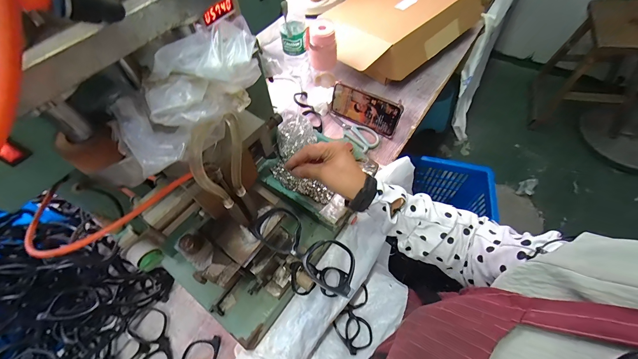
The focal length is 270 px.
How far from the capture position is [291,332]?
1.366 ft

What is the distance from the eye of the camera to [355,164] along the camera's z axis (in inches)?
14.31

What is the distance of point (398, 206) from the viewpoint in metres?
0.36

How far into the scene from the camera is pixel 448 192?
1134 mm

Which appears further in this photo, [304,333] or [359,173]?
[304,333]

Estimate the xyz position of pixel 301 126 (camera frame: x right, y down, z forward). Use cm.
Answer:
(-3.4, -10.4, 52.9)

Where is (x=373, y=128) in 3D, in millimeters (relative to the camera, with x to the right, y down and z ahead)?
(128, -118, 627)

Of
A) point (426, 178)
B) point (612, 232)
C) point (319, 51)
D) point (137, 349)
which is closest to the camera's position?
point (137, 349)

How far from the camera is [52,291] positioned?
0.42 meters

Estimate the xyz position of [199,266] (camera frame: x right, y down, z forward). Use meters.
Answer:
(-0.130, 0.094, 0.294)

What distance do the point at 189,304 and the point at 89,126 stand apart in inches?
15.25

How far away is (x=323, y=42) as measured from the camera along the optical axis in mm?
619

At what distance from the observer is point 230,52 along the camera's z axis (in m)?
0.14

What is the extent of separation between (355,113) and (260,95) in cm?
26.3

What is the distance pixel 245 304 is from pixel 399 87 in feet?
1.99

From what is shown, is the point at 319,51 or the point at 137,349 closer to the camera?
the point at 137,349

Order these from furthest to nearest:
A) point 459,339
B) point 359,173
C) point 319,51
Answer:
1. point 319,51
2. point 359,173
3. point 459,339

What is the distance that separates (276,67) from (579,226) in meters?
1.55

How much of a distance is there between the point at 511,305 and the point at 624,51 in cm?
156.6

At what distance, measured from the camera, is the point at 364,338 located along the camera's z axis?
1.621 feet

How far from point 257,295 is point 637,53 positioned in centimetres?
176.6

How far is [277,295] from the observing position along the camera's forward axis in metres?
0.40

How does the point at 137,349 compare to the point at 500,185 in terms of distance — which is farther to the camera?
the point at 500,185
